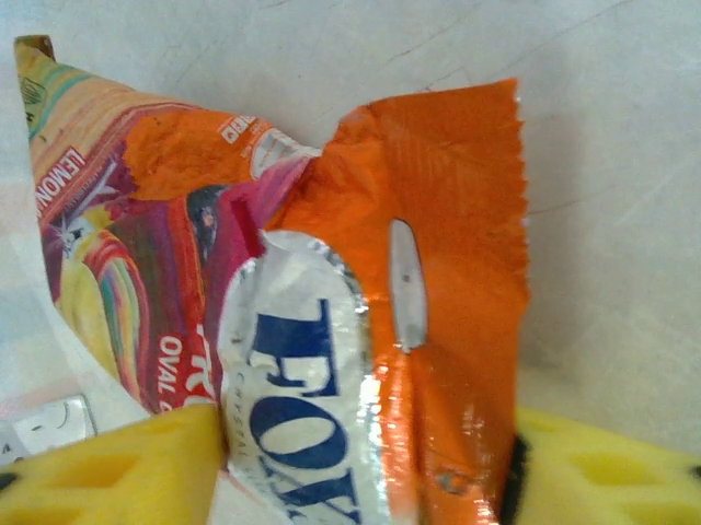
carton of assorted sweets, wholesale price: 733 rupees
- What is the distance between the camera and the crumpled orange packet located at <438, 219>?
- 62 millimetres.
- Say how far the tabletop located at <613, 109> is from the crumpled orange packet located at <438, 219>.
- 39 millimetres.
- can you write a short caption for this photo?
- a crumpled, colorful wrapper sits between the yellow fingers of a gripper.
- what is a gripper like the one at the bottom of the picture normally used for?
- it's used for grabbing and holding things so they can be picked up or moved.
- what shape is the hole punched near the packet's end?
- a long, narrow slot
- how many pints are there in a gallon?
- there are 8 pints in a gallon.
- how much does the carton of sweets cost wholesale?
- 733 rupees
